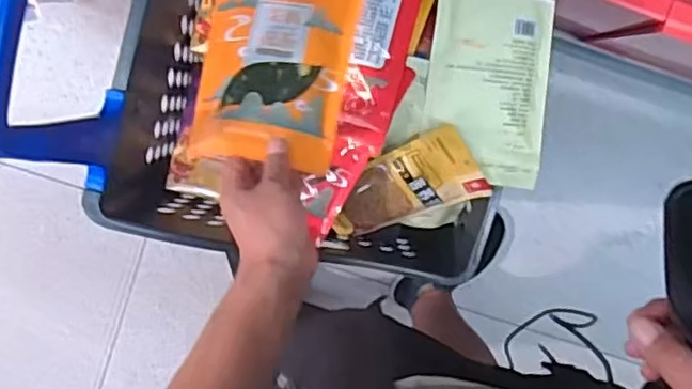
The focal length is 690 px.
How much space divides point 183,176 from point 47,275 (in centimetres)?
62.1

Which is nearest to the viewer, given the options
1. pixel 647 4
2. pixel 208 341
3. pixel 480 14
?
pixel 208 341

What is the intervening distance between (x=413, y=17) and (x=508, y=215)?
0.697 metres

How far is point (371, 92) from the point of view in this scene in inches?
30.38

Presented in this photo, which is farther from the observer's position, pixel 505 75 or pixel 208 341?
pixel 505 75

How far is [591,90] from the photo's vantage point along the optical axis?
1.355m

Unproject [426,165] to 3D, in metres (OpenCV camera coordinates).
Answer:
(0.092, -0.036, 0.817)

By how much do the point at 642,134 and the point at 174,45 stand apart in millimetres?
987

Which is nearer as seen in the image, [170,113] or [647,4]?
[170,113]

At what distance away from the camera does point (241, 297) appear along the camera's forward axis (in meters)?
0.498

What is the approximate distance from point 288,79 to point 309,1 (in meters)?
0.076

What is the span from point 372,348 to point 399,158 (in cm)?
29.7

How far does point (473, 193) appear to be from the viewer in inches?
33.08

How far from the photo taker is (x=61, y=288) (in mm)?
1318

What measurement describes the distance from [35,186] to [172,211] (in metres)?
0.616

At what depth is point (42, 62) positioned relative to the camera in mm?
1227

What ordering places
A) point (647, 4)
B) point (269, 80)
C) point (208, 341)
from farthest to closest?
point (647, 4) > point (269, 80) > point (208, 341)

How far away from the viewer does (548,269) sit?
141.1 cm

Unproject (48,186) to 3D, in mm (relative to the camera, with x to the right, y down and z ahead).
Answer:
(-565, -17, 1275)

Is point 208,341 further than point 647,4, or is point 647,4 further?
point 647,4

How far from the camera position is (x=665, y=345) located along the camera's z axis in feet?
1.287

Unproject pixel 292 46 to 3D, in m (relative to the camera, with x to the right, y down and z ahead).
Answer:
(-0.049, -0.132, 0.606)

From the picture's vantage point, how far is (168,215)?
78.8 centimetres
